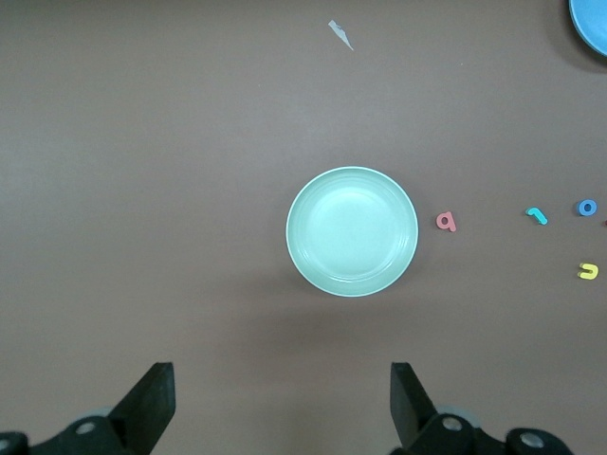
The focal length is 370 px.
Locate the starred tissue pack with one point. I'd need a view that shows the starred tissue pack, and this one doesn't.
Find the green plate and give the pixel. (x=352, y=232)
